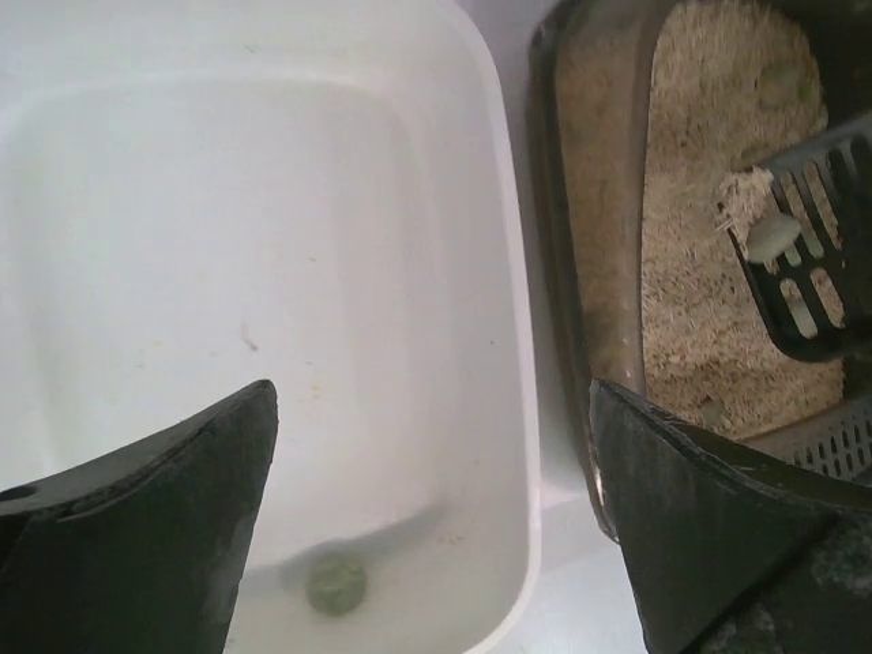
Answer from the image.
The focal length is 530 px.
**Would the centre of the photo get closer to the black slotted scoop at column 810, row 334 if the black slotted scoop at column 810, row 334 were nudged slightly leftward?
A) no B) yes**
B

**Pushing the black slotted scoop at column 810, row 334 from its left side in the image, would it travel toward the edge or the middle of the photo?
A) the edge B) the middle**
A

